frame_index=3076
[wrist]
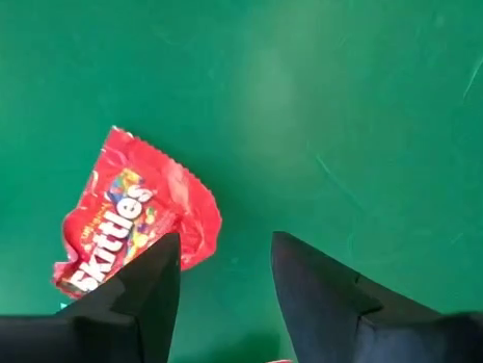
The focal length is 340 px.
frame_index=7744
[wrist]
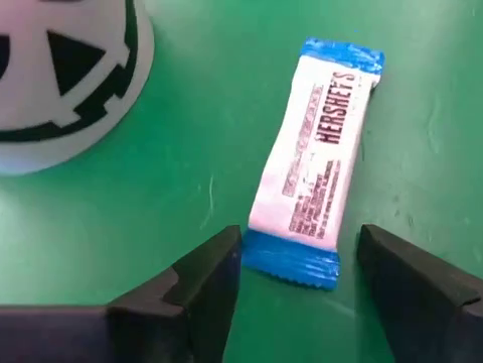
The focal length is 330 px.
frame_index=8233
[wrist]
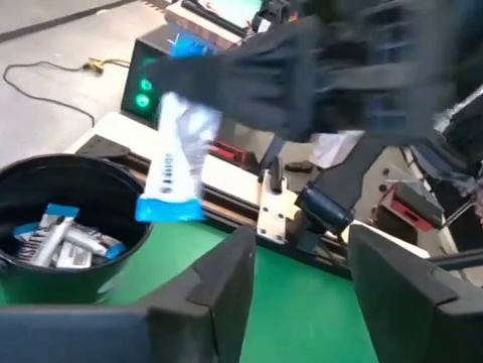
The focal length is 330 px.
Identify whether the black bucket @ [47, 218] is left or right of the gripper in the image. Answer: Left
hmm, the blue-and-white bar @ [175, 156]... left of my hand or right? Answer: Left
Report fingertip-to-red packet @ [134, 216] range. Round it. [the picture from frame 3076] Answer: About 0.06m
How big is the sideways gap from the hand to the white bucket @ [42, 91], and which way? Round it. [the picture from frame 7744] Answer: 0.08m left
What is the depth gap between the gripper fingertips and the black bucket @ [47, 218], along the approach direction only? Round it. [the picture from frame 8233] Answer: About 0.22m
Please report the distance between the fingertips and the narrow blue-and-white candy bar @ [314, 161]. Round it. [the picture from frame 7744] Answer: About 0.03m
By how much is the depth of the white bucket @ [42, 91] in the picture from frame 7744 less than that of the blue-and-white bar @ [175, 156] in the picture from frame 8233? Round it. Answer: 0.06m
